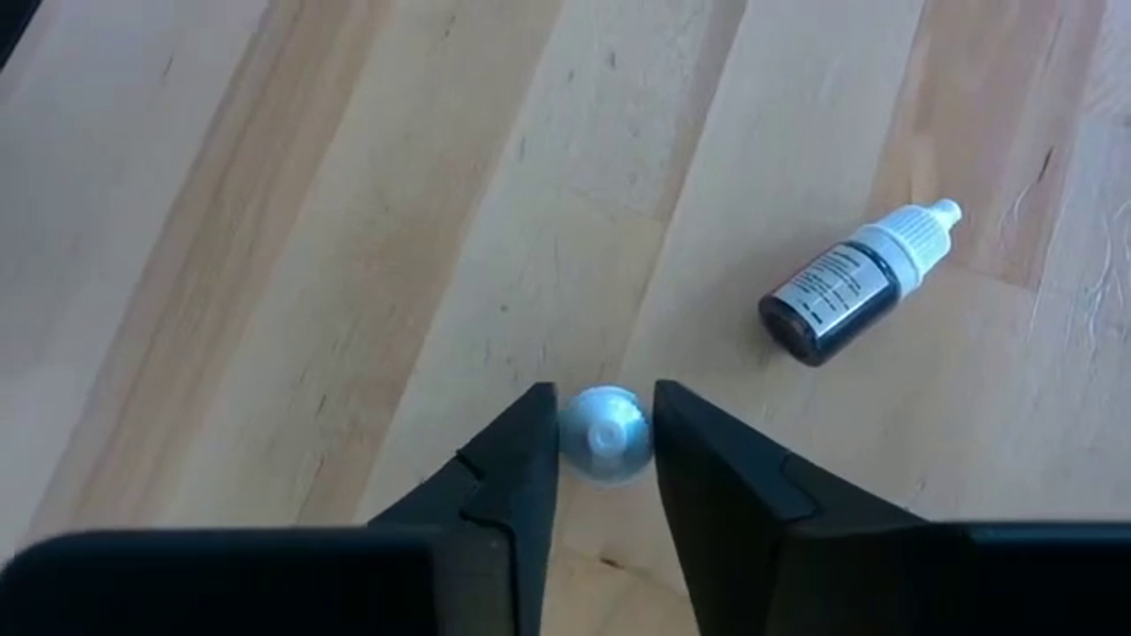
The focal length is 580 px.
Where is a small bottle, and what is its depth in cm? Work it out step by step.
Pixel: (861, 276)
Edge pixels: (778, 342), (959, 206)
Size in pixels = √((959 - 778)² + (342 - 206)²) = 226 px
True size ≈ 5.1 cm
Depth = focal length × true size / size in pixels = 580 × 5.1 / 226 = 13.1 cm
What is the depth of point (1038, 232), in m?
0.134
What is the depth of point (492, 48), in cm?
14.9
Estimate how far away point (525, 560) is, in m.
0.066
